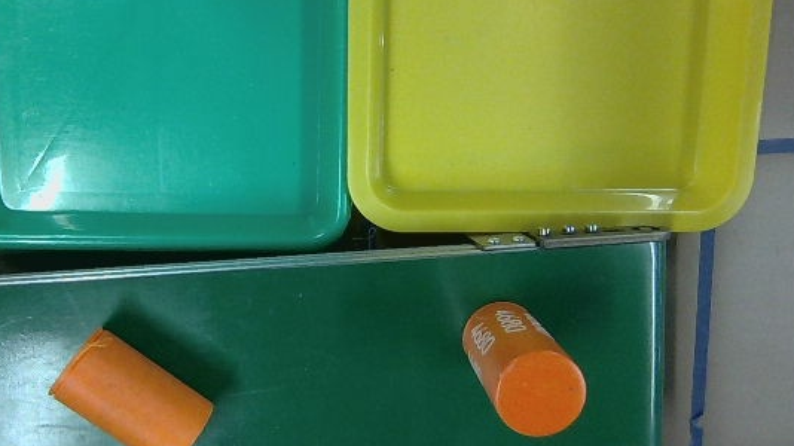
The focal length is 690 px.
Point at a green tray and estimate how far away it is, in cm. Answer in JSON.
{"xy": [143, 21], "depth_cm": 44.3}
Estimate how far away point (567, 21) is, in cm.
45.5
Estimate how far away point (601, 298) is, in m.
0.418
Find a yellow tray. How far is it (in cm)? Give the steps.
Position in the image: (559, 21)
Opposite edges: (350, 48), (766, 48)
Apparent size = 766 − 350 = 416 px
True size ≈ 26.3 cm
Depth = focal length × true size / apparent size = 690 × 26.3 / 416 = 43.6 cm
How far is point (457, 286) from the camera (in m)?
0.410
